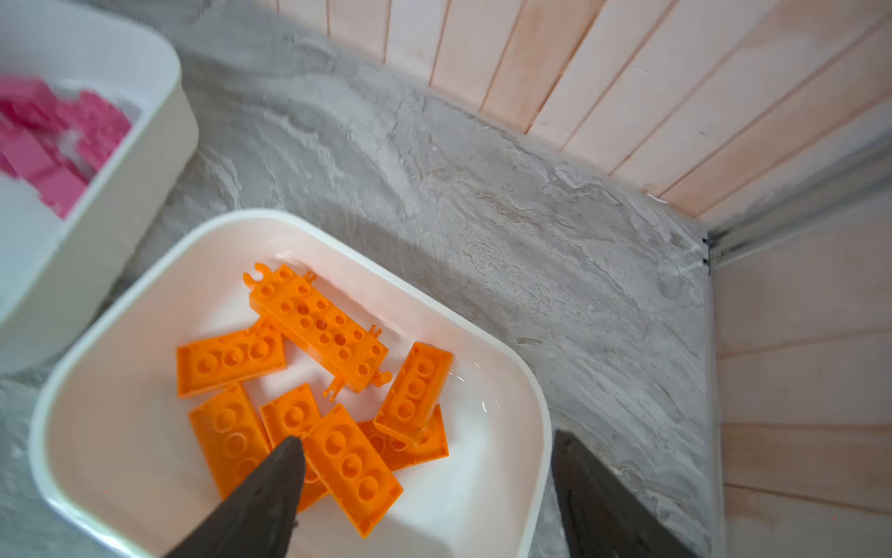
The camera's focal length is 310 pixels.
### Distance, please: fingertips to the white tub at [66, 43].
About 377 mm from the white tub at [66, 43].

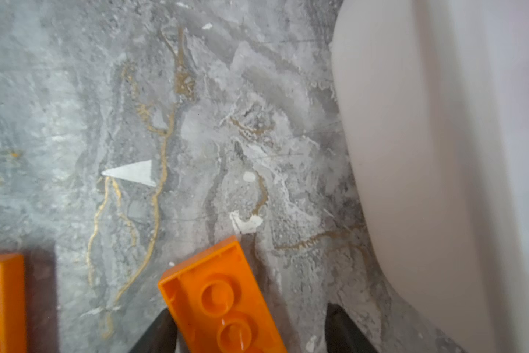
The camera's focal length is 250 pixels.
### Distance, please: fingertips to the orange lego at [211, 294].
About 17 mm from the orange lego at [211, 294].

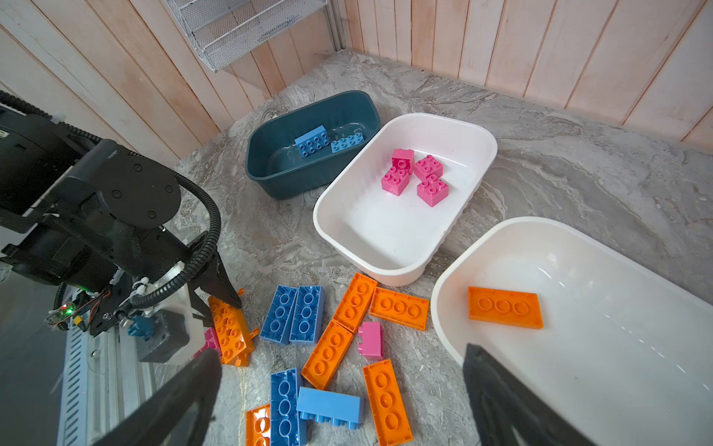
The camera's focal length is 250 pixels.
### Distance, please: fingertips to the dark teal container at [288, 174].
About 340 mm from the dark teal container at [288, 174].

